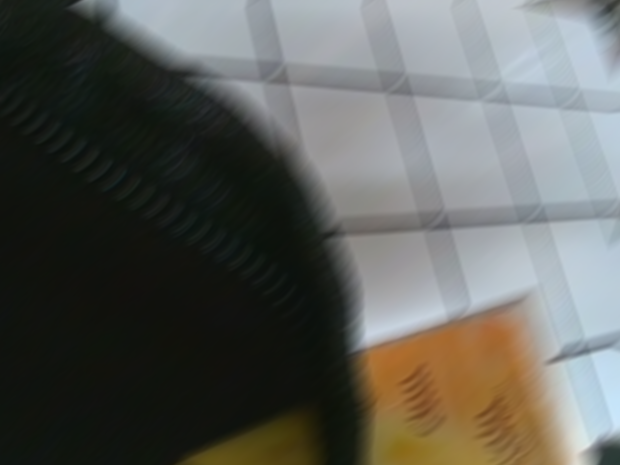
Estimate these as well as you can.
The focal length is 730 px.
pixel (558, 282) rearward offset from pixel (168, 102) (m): 0.460
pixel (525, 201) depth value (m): 0.534
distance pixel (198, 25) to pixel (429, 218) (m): 0.189
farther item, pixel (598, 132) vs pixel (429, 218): pixel (598, 132)
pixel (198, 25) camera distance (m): 0.418
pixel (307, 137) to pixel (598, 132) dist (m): 0.312
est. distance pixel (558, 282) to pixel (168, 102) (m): 0.500
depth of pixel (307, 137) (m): 0.438
